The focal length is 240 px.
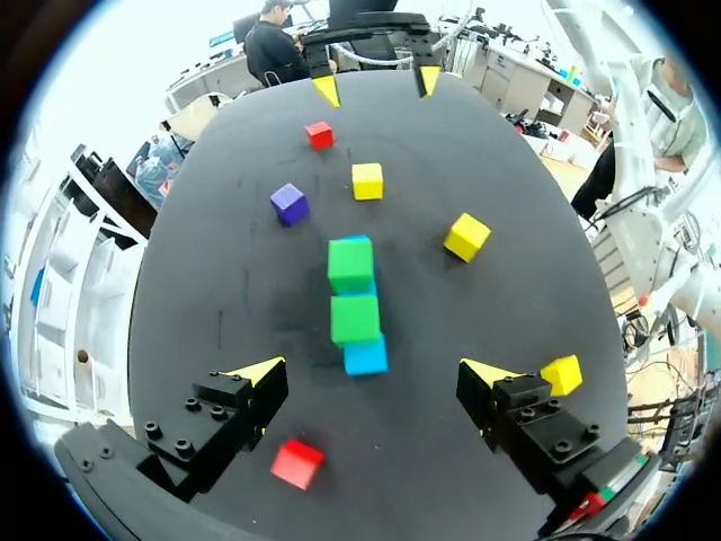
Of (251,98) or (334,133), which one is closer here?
(334,133)

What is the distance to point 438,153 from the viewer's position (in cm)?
30.1

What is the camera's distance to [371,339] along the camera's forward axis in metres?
0.147

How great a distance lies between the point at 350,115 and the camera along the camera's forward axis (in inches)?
13.78

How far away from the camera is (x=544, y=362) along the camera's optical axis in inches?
7.22

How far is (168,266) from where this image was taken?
23.6cm

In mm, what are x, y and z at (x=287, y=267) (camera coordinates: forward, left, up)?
(231, 85, 8)

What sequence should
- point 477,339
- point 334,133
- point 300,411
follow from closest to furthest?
point 300,411 → point 477,339 → point 334,133

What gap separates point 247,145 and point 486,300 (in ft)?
1.413

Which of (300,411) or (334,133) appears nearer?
(300,411)

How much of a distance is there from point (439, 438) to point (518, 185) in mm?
334

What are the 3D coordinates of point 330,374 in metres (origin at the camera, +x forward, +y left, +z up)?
(0.189, 0.035, -0.085)

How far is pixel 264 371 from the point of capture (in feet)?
0.272

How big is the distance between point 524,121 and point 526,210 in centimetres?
185.1

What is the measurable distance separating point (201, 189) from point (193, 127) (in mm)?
1355

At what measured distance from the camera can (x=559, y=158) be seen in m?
1.399

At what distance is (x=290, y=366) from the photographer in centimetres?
19.2

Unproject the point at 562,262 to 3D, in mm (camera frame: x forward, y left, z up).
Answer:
(229, -242, 17)

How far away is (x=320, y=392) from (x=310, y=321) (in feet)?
0.213

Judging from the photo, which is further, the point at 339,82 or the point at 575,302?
the point at 339,82

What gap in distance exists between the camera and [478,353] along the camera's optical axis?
19.3 cm

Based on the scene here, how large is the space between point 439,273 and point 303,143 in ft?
0.921

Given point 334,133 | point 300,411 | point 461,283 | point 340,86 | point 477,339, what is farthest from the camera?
point 340,86
